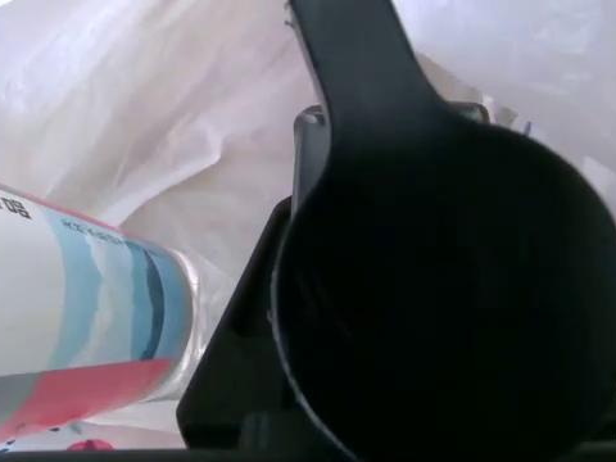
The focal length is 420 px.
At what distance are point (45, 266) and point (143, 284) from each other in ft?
0.10

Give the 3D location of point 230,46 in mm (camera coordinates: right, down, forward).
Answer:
(-34, -81, 185)

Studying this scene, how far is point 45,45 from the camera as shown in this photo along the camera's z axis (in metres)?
0.16

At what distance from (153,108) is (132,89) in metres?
0.01

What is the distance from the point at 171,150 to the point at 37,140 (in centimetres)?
5.3

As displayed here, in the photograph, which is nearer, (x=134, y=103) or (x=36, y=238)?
(x=36, y=238)

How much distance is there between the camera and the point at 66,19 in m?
0.16

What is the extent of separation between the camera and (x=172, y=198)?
18.1 centimetres

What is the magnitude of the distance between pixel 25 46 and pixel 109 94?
3.1 centimetres

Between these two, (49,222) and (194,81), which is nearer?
(49,222)

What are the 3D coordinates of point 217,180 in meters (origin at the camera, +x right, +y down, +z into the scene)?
(-0.038, -0.022, 0.181)

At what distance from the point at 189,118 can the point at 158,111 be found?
0.044 ft

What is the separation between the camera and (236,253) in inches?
6.77

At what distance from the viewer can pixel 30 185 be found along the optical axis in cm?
18.5

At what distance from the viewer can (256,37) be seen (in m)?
0.19

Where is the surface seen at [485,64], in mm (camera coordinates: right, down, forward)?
(72, -67, 165)

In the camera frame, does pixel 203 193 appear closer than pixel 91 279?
No

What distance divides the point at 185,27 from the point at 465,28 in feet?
0.37

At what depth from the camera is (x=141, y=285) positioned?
0.11 m

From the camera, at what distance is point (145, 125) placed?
0.614ft

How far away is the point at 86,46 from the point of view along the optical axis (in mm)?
164
